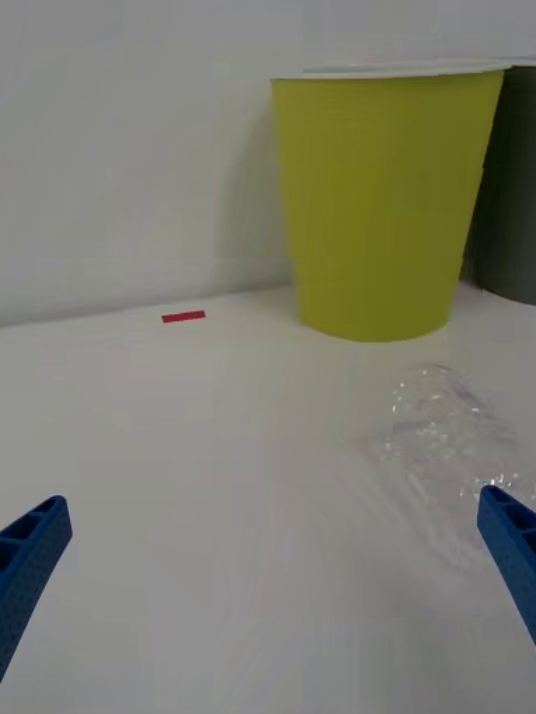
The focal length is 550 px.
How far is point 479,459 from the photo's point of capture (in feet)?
1.181

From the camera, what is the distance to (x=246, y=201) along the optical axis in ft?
1.979

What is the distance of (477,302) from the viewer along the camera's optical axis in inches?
23.30

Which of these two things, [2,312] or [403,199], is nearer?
[403,199]

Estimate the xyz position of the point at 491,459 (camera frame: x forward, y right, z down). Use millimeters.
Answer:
(359, 147, 67)

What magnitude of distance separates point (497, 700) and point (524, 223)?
0.444 metres

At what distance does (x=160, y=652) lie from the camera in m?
0.256

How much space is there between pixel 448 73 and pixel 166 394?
32.5 cm

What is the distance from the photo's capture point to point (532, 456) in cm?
35.9

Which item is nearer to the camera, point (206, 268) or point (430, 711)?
point (430, 711)

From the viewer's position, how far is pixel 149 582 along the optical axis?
0.952 ft

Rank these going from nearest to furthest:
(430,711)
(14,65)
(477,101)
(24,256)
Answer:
(430,711) → (477,101) → (14,65) → (24,256)

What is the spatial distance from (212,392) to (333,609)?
0.225m

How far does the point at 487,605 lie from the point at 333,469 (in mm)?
125

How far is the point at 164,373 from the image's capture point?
49.0 cm

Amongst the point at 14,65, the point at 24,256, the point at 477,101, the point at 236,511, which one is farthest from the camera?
the point at 24,256

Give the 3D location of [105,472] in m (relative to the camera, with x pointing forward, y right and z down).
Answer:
(0.373, -0.109, 0.077)

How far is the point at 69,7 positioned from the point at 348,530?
0.492m

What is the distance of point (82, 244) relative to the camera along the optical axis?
1.902 feet

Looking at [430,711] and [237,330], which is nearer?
[430,711]

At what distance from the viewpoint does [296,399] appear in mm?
444

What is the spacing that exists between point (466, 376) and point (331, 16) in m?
0.376

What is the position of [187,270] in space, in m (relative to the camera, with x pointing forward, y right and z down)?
(0.622, -0.091, -0.098)
